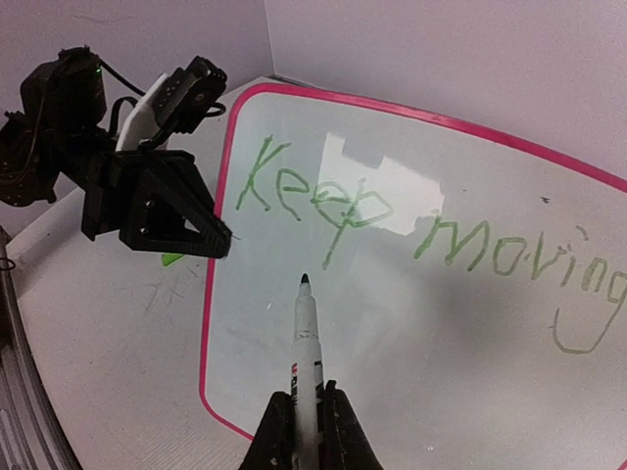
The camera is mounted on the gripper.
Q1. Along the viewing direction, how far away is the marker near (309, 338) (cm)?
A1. roughly 10.6 centimetres

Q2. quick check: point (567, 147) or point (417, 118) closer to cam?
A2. point (417, 118)

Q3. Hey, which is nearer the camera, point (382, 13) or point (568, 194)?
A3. point (568, 194)

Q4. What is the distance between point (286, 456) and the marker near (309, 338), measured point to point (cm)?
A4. roughly 4.1 centimetres

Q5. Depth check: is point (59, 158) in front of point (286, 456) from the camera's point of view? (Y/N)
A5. N

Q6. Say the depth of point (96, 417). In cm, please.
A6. roughly 29.2 centimetres

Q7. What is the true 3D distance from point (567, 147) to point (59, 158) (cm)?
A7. roughly 66.3 centimetres

